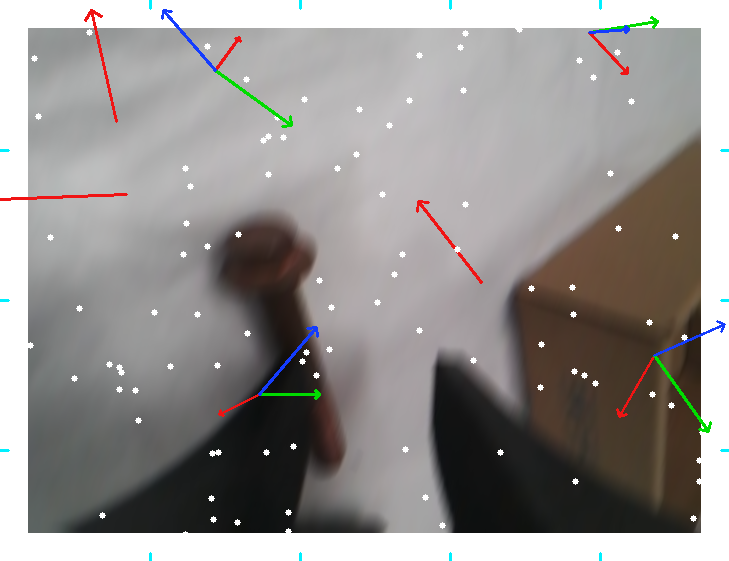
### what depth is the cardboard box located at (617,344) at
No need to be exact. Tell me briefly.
Maybe 15 cm.

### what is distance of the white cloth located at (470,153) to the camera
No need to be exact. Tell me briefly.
Roughly 16 cm.

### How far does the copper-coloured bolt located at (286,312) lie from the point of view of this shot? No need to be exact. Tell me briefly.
About 11 cm.

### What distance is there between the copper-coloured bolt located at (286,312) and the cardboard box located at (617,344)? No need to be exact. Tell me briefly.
It comes to 10 cm.

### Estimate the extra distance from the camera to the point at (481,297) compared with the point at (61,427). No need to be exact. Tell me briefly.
The point at (481,297) is farther by 7 cm.

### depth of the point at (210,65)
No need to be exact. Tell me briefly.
11 cm, roughly.

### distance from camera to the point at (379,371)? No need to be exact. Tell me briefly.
That's 15 cm.

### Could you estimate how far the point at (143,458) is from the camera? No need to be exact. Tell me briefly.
12 cm, roughly.

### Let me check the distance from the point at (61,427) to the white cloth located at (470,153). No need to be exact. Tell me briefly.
That's roughly 12 cm.

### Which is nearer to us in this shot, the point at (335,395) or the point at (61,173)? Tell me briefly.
Going with the point at (61,173).

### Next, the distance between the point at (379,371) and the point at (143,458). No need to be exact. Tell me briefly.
I'd say 7 cm.

